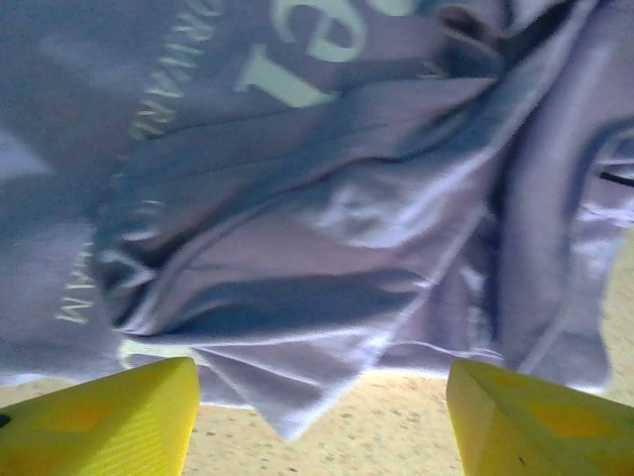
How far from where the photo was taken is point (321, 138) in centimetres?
13.1

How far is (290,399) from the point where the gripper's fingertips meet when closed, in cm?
6.4

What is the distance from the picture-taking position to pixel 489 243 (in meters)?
0.17

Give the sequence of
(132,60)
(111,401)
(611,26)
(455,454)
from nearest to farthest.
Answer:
(111,401) → (132,60) → (611,26) → (455,454)

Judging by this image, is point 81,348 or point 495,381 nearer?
point 495,381

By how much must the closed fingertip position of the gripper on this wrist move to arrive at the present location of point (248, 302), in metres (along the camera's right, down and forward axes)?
(-0.026, -0.011, 0.044)

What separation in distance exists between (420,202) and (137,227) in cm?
9.5

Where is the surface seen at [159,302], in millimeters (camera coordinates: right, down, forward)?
(-53, 22, 129)

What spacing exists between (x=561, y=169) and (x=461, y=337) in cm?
8.5

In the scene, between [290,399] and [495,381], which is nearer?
[495,381]

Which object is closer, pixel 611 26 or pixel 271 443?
pixel 611 26

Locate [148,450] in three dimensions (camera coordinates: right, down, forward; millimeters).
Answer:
(-31, 39, 69)

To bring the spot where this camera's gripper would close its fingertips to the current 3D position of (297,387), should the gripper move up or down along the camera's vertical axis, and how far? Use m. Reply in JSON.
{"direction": "down", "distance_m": 0.024}

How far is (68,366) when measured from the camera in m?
0.13

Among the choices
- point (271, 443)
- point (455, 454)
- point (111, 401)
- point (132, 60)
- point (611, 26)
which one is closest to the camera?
point (111, 401)

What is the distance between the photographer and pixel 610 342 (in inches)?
9.16

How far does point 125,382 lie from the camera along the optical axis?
76mm

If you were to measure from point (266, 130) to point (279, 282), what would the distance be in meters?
0.05

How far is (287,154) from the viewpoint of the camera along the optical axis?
13.2 cm

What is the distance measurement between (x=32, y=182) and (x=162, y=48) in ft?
0.20

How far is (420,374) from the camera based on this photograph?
19.5cm

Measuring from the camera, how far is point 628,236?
0.22 m

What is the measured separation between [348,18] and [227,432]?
0.18 m

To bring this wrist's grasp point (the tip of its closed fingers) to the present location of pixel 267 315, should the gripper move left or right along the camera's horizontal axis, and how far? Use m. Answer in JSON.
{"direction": "left", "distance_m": 0.019}

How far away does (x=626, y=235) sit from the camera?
0.22m

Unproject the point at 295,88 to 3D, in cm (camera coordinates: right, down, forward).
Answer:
(-0.7, -5.0, 13.0)

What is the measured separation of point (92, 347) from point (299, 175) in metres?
0.10
